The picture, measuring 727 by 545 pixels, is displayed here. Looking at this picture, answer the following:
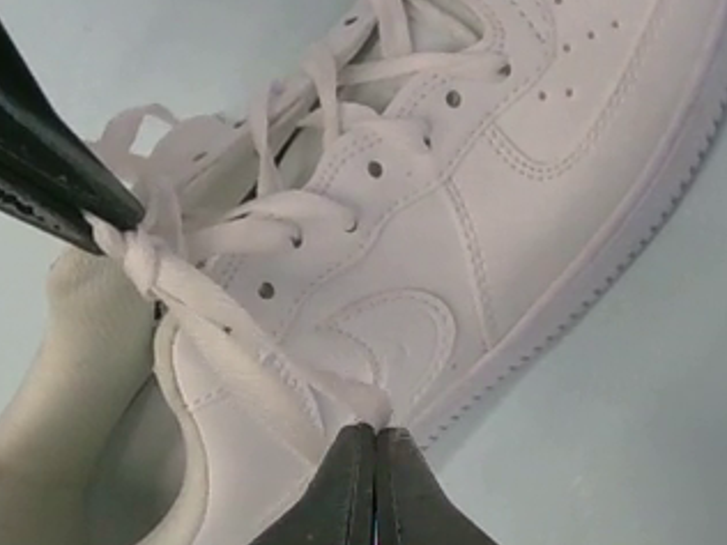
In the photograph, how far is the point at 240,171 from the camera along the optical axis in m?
0.213

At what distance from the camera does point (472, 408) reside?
277mm

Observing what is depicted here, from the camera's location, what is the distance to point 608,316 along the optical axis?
262 millimetres

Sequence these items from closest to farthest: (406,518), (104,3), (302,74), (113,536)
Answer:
(406,518), (302,74), (113,536), (104,3)

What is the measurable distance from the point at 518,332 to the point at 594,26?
80mm

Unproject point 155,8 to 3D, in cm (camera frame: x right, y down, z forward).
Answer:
(-8.2, -10.4, 36.4)

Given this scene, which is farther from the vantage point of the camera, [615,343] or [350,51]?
[615,343]

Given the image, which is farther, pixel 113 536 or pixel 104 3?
pixel 104 3

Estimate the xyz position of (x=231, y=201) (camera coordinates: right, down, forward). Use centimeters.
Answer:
(-3.1, -1.6, 21.3)

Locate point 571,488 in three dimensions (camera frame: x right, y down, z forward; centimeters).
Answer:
(6.1, 6.4, 26.0)

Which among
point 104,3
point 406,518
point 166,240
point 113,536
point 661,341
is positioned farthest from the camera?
point 104,3

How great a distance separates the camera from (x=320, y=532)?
0.096m

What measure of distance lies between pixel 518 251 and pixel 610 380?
0.188ft

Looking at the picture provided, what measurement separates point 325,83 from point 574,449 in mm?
128

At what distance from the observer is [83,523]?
0.879 ft

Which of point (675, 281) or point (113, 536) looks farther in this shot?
point (113, 536)

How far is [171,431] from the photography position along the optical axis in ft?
0.909

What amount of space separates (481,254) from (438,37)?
5.4 centimetres

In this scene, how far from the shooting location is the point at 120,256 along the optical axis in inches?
7.63

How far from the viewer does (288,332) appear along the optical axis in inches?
8.07

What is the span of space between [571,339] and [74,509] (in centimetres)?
15.6

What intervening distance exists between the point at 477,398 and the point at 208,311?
0.358 ft

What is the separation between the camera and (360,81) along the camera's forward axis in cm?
22.4
